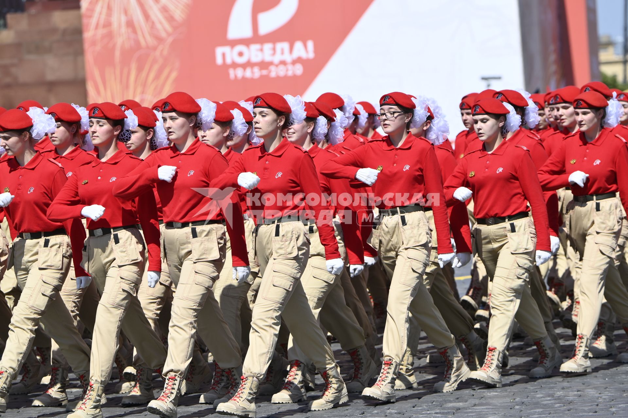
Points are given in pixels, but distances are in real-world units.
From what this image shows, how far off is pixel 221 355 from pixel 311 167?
5.65ft

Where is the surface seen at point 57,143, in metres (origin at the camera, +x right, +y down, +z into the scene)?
(-2.21, -0.56, 16.91)

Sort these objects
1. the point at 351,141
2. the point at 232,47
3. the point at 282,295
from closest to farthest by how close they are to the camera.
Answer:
the point at 282,295
the point at 351,141
the point at 232,47

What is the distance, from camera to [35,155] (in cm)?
1526

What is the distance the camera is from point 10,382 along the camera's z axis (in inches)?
559

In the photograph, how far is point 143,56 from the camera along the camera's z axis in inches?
1839

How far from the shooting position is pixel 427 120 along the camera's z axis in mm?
17094

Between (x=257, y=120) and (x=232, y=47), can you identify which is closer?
(x=257, y=120)

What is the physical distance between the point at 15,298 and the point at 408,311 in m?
4.41

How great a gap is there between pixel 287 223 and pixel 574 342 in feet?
20.1

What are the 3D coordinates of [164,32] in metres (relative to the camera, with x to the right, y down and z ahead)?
(-3.53, -4.17, 46.50)

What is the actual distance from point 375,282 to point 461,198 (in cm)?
624

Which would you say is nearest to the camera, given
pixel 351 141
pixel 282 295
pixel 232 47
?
pixel 282 295

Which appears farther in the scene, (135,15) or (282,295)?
(135,15)

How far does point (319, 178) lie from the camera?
16359 millimetres

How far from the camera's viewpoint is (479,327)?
18.1 m

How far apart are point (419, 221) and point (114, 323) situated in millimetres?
2508

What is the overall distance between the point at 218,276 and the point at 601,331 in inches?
211

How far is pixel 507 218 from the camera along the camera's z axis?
15531mm

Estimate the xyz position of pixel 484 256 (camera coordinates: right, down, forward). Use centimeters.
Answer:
(138, 38, 1591)

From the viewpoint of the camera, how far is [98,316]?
13883 mm

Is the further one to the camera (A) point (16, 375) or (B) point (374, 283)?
(B) point (374, 283)

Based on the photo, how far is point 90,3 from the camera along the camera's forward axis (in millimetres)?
47125
